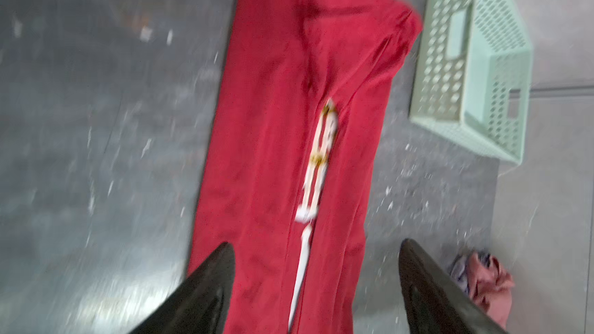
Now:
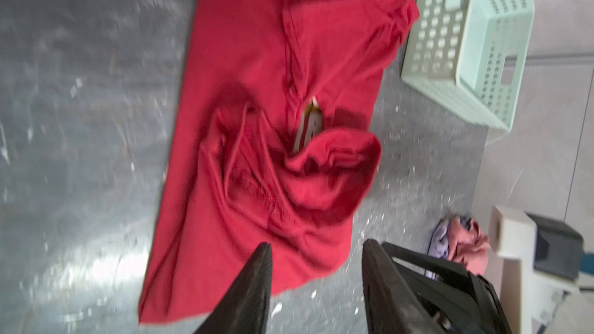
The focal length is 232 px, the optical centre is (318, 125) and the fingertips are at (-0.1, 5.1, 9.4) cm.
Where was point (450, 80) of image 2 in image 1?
[456, 121]
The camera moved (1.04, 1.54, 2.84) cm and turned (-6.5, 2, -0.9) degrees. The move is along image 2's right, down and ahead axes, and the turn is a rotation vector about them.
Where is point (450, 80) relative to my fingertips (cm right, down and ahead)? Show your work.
Match in image 1: (456, 121)
Lens distortion: small, but non-square pixels can throw off triangulation
Depth ≈ 28.2 cm
Right of the camera ≈ 16.1 cm
Down from the camera ≈ -5.1 cm
From the fingertips = (right, down, depth) - fingertips = (16.1, -5.1, 28.2) - (-0.1, 5.1, 9.4) = (16.2, -10.2, 18.8) cm
Between the fingers? no
